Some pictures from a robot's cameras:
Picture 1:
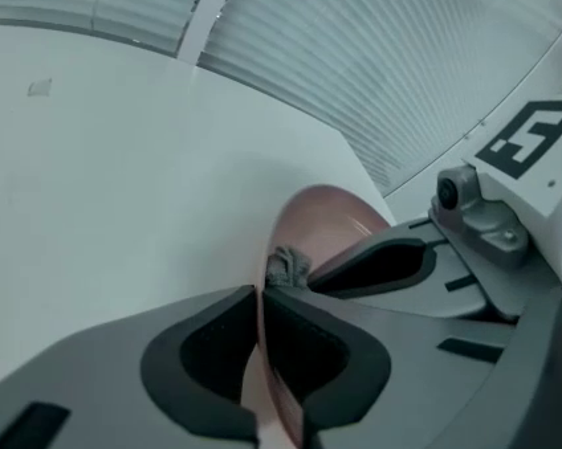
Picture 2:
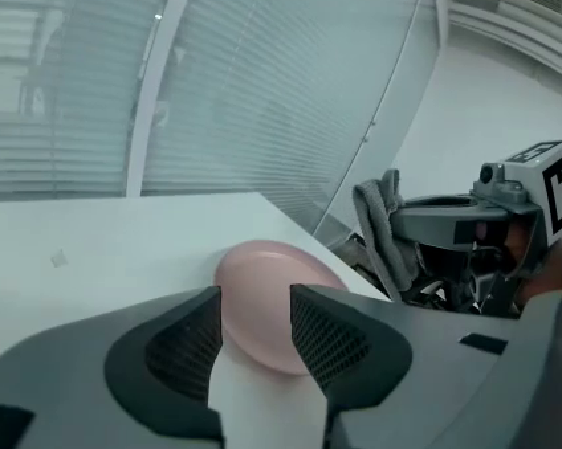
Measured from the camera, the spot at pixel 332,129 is 30.0in away.
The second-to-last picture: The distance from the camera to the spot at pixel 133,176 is 4.7in.
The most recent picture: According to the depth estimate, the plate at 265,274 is 14.0in from the camera.
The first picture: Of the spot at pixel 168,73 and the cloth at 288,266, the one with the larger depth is the spot at pixel 168,73.
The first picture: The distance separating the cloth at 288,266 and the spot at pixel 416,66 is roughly 22.1in.
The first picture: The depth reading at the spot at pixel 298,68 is 12.0in.
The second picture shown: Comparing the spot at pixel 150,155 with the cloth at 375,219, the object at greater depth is the spot at pixel 150,155.
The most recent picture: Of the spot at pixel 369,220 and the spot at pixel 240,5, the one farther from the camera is the spot at pixel 240,5.
